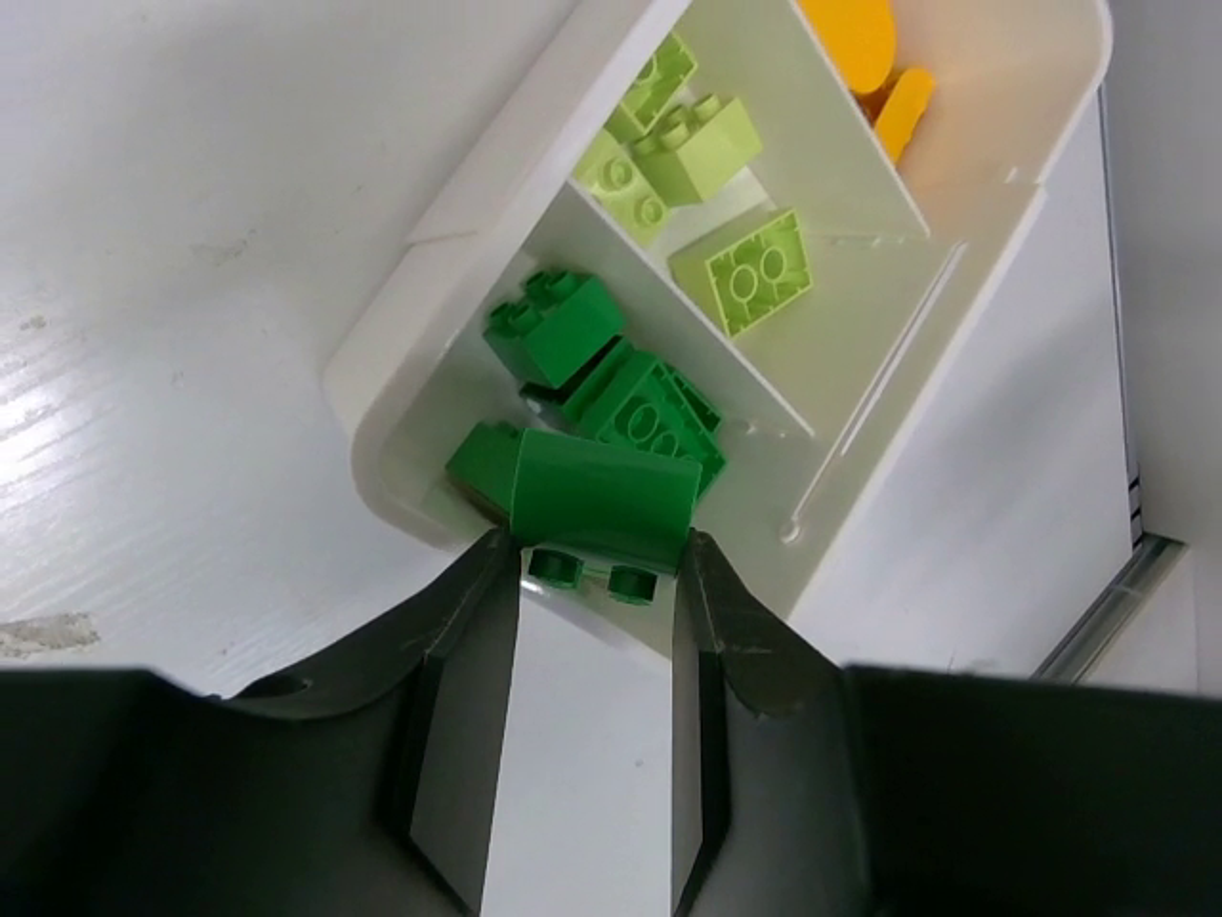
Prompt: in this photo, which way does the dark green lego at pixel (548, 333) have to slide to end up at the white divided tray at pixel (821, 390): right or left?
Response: right

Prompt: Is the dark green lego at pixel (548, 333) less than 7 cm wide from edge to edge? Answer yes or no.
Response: yes

